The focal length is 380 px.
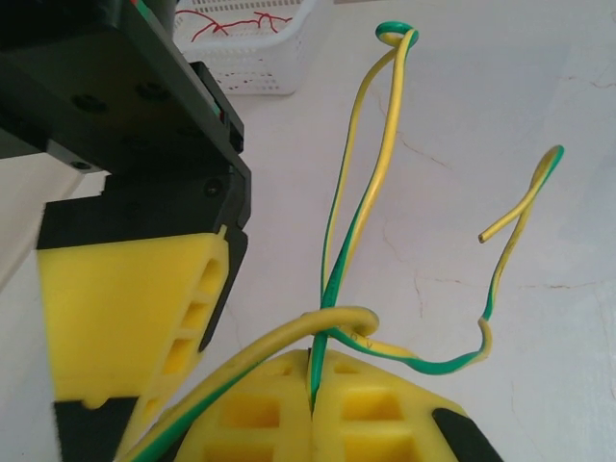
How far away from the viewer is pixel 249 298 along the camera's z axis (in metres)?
0.36

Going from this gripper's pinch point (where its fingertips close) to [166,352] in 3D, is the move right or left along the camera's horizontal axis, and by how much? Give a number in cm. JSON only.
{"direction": "left", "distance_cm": 3.8}

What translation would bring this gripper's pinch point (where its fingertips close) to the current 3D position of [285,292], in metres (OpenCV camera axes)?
(-0.023, 0.023, 0.264)

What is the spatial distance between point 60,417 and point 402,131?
0.40 meters

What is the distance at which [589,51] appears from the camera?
416 mm

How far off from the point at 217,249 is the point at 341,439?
62 mm

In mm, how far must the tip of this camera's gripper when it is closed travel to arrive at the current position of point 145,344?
43

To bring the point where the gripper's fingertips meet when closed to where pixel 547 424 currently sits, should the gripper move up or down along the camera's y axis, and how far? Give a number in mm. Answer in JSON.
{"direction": "down", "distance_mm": 97}

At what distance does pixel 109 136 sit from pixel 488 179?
35.3cm

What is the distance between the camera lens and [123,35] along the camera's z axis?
6.2cm

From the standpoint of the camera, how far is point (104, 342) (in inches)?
3.83

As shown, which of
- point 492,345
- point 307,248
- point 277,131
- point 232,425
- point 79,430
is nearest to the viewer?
point 232,425

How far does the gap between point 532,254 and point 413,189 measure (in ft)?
0.40

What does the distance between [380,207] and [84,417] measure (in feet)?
1.06

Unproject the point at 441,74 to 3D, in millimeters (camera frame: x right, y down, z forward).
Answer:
(161, -189, 456)

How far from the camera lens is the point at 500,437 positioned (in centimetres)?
25.7

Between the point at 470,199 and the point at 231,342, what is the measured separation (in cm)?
26.0

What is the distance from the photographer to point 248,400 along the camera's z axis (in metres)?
0.07

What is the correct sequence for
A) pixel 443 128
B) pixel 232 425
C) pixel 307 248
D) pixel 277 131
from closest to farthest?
pixel 232 425 < pixel 307 248 < pixel 443 128 < pixel 277 131

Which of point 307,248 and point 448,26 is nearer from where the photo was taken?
point 307,248

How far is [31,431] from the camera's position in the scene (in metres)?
0.35

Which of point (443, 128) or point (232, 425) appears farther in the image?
point (443, 128)

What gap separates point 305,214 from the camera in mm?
399

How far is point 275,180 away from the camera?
1.425ft

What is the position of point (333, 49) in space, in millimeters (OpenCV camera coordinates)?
(35, -257, 536)

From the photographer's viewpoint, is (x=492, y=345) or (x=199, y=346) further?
(x=492, y=345)

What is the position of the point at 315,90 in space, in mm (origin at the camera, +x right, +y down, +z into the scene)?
(9, -184, 499)
